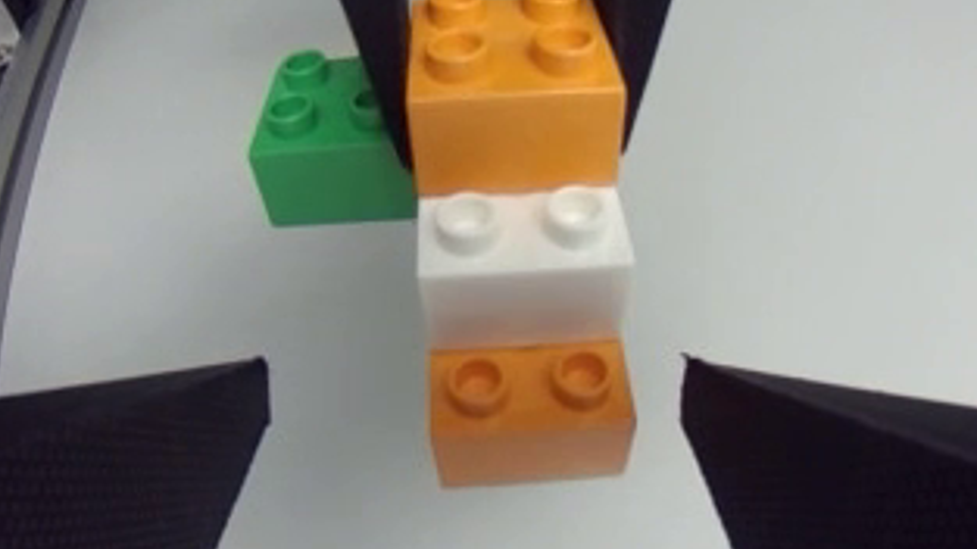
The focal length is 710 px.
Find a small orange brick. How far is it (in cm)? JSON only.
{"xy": [529, 403], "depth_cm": 10.4}
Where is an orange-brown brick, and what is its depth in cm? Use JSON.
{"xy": [516, 79], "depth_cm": 10.0}
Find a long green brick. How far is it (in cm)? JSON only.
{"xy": [329, 170], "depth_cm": 12.6}
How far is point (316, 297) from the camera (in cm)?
29.0
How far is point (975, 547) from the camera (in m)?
0.044
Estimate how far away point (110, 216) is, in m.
0.329
